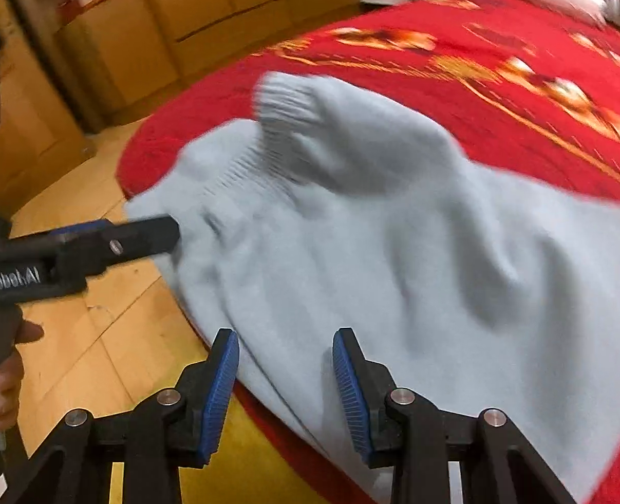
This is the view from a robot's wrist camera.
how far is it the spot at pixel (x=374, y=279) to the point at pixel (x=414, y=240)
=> Around 2.6cm.
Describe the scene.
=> A pale grey garment with a ribbed edge lies on a red patterned cover. Two dark gripper fingers with blue inner faces reach in from the bottom, and another black device with part of a hand shows at the left. Wooden furniture and a tan floor are visible behind.
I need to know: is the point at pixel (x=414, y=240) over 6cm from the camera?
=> Yes.
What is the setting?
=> It is an indoor room with a wood-look floor and a large surface covered in patterned fabric.
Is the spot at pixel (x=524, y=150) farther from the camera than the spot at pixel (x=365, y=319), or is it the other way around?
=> The spot at pixel (x=524, y=150).
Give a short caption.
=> Gripper over a grey garment on red fabric
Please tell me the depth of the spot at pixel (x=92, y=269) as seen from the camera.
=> Around 10.1cm.
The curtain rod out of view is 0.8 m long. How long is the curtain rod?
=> 0.8 m
